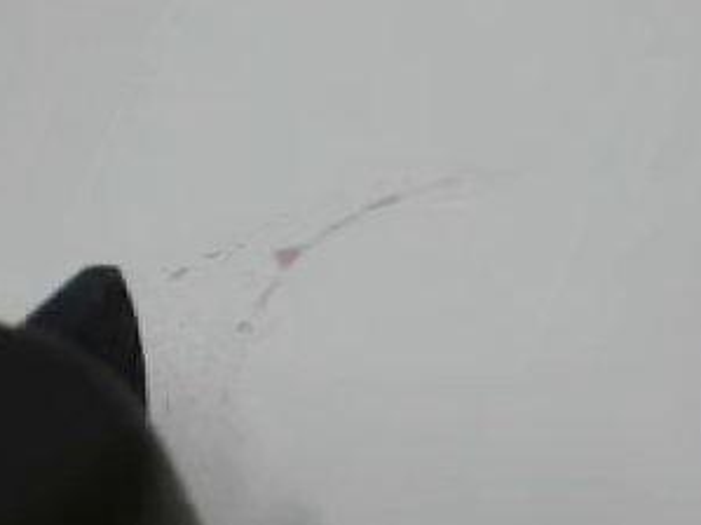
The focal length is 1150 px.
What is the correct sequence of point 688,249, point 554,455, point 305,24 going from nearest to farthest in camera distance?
point 554,455
point 688,249
point 305,24

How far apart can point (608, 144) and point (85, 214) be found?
86mm

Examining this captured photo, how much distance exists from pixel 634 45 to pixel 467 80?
3.3 cm

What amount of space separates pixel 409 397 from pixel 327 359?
0.044 ft

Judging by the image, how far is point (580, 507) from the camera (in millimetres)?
147

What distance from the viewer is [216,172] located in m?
0.19

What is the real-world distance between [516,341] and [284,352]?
0.108ft

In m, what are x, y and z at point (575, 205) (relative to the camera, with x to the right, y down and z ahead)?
(0.036, -0.009, 0.182)

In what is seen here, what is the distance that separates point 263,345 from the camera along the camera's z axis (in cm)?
16.7

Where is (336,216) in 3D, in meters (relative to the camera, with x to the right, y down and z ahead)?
(-0.002, -0.007, 0.183)

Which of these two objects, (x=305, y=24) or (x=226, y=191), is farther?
(x=305, y=24)

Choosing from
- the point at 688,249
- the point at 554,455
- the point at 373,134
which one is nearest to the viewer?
the point at 554,455

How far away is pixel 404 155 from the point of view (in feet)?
0.63

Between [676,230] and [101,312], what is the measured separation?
0.10m

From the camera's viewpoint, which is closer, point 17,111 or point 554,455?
point 554,455

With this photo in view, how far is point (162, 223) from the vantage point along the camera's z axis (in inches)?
7.28

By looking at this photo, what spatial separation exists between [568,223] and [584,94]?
0.105 feet

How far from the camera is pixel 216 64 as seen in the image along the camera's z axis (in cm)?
21.2

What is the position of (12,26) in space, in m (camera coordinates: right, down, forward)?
(-0.064, -0.045, 0.223)

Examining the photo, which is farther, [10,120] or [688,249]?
[10,120]

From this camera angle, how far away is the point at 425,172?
189 mm

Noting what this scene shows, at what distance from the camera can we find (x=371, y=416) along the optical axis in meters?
0.16

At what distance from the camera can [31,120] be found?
0.20 metres
